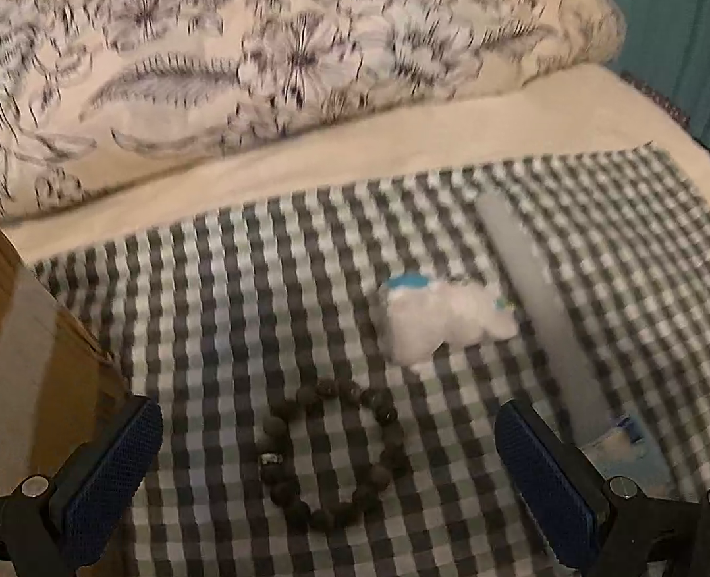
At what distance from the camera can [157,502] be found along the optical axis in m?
0.18

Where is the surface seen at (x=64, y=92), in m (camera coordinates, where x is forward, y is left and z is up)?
(0.242, 0.236, 0.163)

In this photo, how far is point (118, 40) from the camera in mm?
247

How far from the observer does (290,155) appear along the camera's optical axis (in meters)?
0.34

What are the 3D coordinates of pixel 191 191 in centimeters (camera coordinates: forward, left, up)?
(31.7, 13.7, 8.2)

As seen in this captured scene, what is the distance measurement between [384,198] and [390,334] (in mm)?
127

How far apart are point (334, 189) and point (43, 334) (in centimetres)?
22.1

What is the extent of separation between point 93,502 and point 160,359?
175mm

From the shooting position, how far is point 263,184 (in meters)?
0.32

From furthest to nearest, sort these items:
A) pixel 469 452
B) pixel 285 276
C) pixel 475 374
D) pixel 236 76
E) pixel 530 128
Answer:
1. pixel 530 128
2. pixel 236 76
3. pixel 285 276
4. pixel 475 374
5. pixel 469 452

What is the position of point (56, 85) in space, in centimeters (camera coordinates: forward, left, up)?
(23.9, 24.6, 17.1)

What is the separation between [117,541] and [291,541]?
9.6 centimetres

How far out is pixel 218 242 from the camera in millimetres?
278

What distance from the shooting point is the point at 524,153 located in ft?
1.06

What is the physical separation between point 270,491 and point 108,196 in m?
0.30

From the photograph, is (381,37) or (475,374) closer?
(475,374)

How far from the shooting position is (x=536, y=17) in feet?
1.16

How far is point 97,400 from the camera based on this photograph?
0.17 m

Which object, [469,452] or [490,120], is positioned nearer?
[469,452]

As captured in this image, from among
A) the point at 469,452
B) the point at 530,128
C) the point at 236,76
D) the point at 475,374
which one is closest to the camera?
the point at 469,452

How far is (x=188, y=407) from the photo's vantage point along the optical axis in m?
0.21

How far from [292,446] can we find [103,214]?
10.48 inches

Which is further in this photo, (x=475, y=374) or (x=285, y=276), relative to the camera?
(x=285, y=276)
